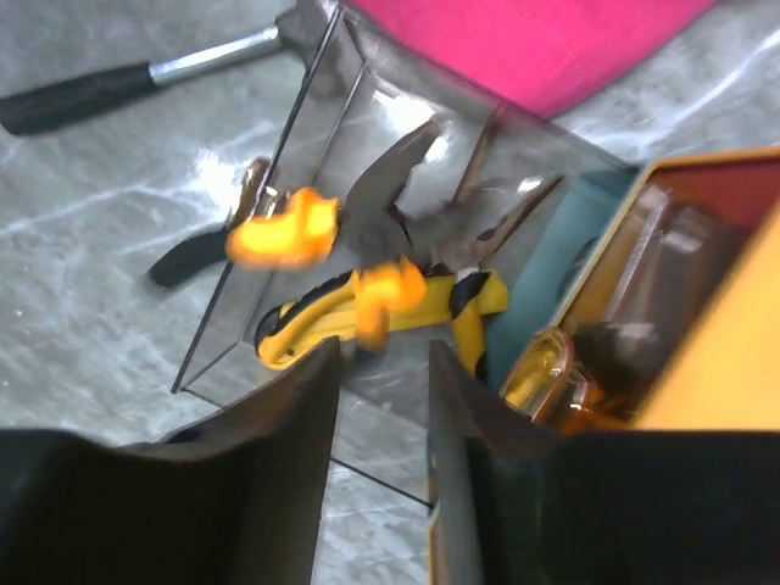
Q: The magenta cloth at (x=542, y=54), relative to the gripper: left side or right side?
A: Right, as far as I can tell.
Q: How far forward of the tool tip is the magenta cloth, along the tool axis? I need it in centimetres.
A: The magenta cloth: 12.4 cm.
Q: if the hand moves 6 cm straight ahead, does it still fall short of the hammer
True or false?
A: True.
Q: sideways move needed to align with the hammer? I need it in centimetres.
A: 16.3 cm to the left, more or less.
